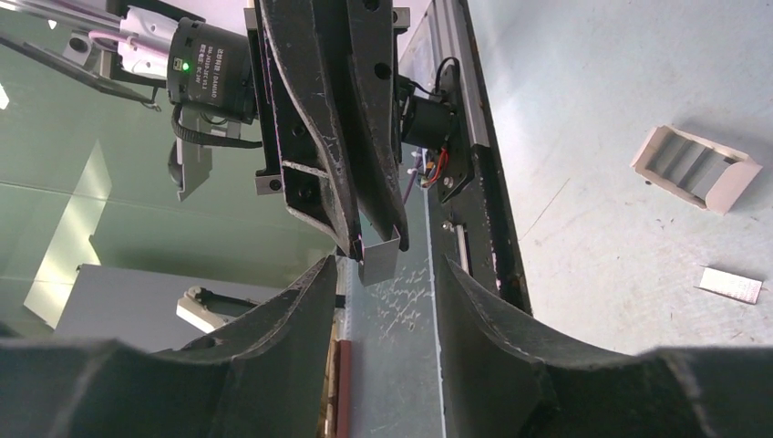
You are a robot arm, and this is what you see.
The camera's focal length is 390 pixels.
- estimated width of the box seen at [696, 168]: 34mm
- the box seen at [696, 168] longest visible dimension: 61mm
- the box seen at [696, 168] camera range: 225mm
